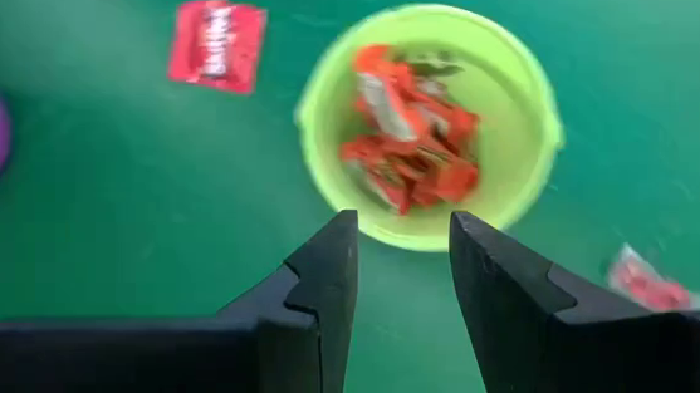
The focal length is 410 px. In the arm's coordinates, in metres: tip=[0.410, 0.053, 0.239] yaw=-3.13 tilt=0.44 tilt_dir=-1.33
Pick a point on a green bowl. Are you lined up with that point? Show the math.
Green bowl: pixel (527, 180)
Going straight down, the gripper lands at: (417, 208)
Gap right in the image ≈ 0.065 m
Gap up in the image ≈ 0.019 m
Image right, in the arm's axes = (cos(yaw), sin(yaw)) = (cos(-3.13), sin(-3.13)) = (-1.000, -0.012)
Image up, in the arm's axes = (-sin(yaw), cos(yaw)) = (0.012, -1.000)
Move = gap right · image right + gap up · image up = 0.065 · (-1.000, -0.012) + 0.019 · (0.012, -1.000) = (-0.065, -0.020) m
Goal = tip + move = (0.410, 0.053) + (-0.065, -0.020) = (0.345, 0.033) m
Length of the move = √((-0.065)² + (-0.020)²) = 0.068 m
Lined up (within 0.02 m)? 0.068 ≥ 0.02, so no
